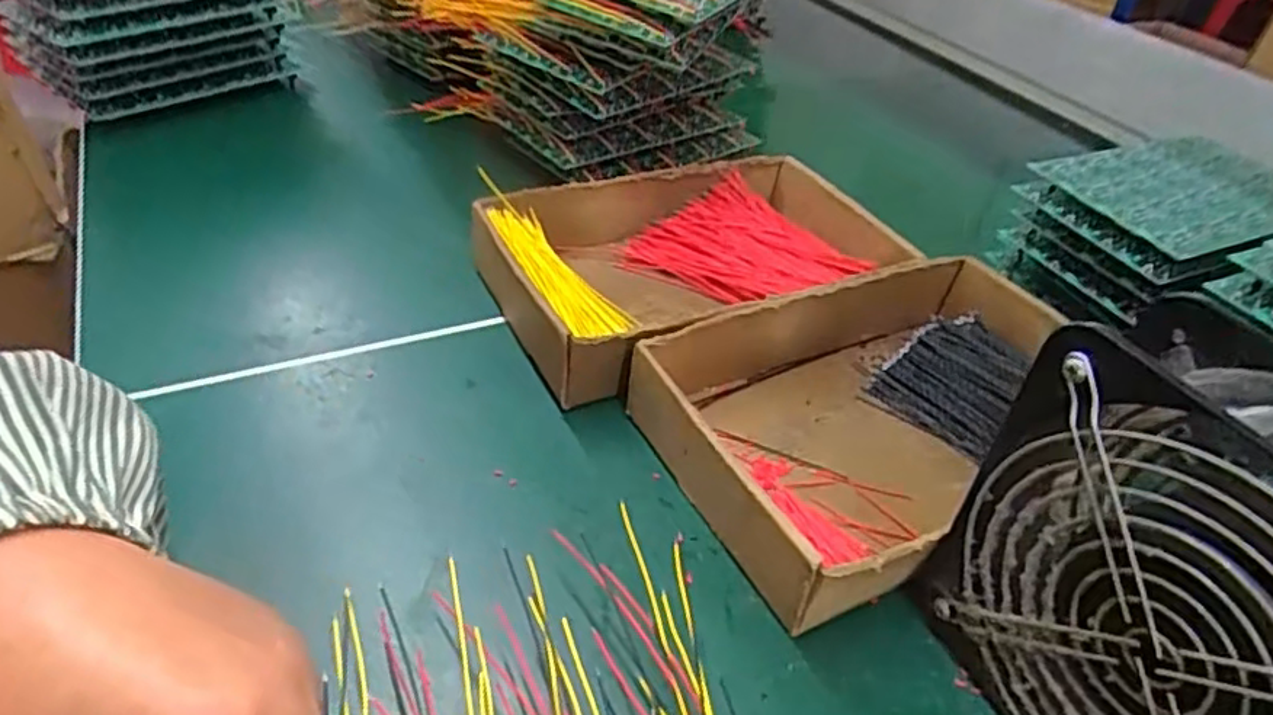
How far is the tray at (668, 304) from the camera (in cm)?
48.6
